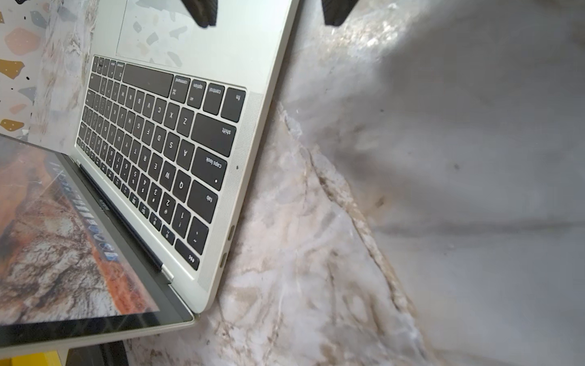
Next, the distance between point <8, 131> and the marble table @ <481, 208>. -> 86.3 cm.
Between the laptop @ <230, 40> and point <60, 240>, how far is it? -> 14.9 cm.
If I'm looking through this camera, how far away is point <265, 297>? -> 13.5 cm.
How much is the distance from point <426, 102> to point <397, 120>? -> 1.0 cm.
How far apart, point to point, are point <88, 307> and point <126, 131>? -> 15.0 cm.
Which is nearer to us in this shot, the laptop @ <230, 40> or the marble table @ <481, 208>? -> The marble table.
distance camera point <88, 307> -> 12.0 cm.
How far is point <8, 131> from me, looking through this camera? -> 56.1 cm.
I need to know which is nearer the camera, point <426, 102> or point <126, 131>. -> Point <426, 102>.
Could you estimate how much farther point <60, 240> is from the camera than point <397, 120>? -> 4.5 cm.
